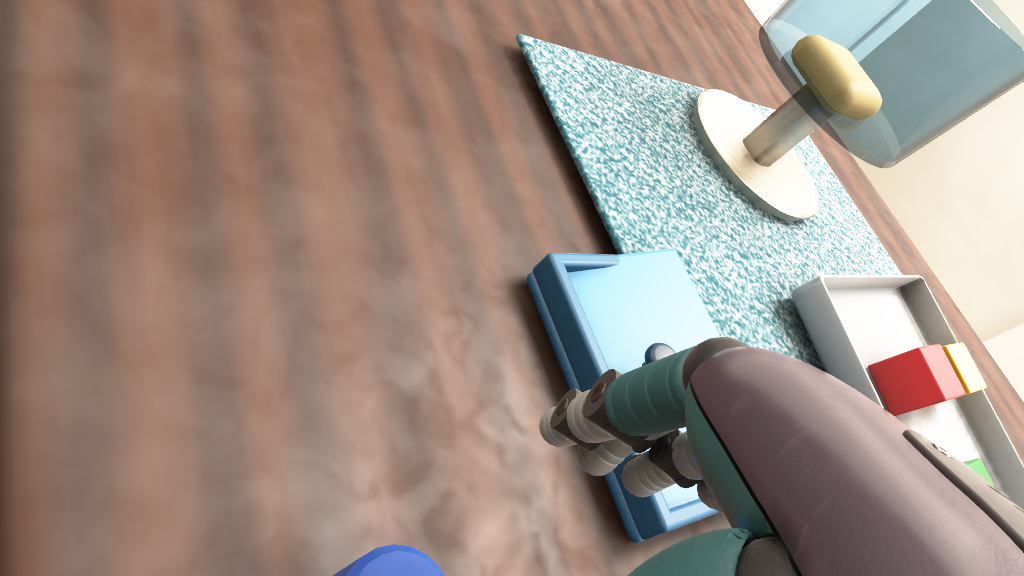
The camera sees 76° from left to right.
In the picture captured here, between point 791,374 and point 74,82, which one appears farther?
point 74,82

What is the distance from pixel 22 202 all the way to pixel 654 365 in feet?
0.90

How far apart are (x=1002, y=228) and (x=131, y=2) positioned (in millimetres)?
3085

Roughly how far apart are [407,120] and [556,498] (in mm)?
260

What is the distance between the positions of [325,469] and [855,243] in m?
0.64

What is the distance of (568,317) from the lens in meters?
0.38

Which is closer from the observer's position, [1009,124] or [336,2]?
[336,2]

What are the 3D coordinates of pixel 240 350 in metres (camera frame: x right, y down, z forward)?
(-0.121, 0.028, 0.291)

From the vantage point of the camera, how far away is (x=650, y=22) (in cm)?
78.0

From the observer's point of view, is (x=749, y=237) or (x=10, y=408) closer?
(x=10, y=408)

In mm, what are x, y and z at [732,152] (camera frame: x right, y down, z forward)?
(216, -133, 642)

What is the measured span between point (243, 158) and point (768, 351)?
11.95 inches

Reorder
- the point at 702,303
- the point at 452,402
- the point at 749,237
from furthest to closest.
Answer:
1. the point at 749,237
2. the point at 702,303
3. the point at 452,402

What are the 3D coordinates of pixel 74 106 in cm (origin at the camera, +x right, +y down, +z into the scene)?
(-20.8, -8.6, 31.0)

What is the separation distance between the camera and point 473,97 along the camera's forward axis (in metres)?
0.49

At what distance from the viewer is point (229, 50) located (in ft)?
1.26

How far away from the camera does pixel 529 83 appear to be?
55.1 cm

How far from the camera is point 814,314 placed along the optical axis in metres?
0.52

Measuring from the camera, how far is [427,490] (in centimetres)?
30.4

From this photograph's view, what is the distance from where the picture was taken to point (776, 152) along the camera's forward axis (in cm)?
64.9

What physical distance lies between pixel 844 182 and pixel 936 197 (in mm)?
2351

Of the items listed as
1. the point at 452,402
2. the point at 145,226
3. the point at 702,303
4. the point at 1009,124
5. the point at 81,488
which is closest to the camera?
the point at 81,488

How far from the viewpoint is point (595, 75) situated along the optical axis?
0.59 metres
